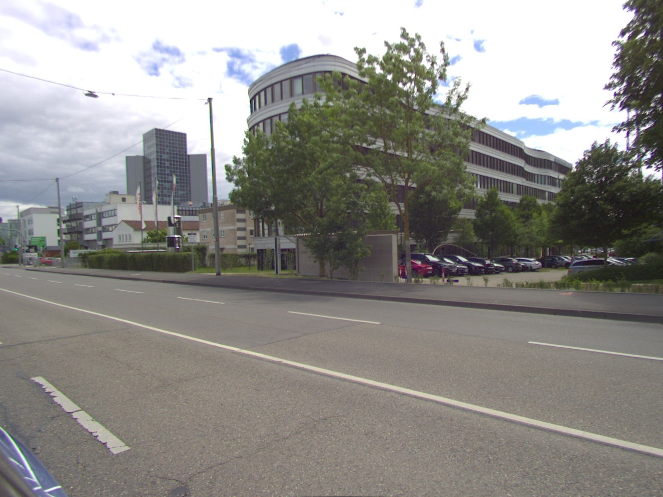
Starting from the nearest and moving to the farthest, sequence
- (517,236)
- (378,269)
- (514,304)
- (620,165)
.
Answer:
(514,304), (378,269), (620,165), (517,236)

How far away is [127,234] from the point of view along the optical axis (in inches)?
3199

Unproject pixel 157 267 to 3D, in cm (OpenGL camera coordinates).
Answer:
(-1339, -145, -3243)

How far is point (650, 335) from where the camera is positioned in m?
6.86

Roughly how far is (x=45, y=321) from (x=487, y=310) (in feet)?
34.8

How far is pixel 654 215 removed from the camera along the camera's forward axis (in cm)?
2457

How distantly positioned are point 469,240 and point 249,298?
3518 centimetres

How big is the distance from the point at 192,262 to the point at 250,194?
10417mm

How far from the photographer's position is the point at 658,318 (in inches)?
312

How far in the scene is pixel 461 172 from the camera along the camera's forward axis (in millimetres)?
16320

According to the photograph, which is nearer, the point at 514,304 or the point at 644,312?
the point at 644,312

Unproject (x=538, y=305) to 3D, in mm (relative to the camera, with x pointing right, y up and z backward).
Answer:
(4974, -1347, -9766)

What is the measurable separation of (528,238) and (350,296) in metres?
40.1

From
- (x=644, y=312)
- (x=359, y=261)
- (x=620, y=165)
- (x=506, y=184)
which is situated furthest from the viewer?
(x=506, y=184)

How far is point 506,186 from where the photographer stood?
72799mm

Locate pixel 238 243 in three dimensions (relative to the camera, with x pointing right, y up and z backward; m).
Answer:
(-14.36, 0.76, -64.87)

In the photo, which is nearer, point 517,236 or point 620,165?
point 620,165

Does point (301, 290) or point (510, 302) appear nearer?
point (510, 302)

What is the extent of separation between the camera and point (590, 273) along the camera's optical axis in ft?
81.9

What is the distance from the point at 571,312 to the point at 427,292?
4.80m

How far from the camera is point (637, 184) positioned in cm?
2396

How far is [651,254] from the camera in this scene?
3371 centimetres

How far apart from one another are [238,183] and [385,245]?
875 centimetres
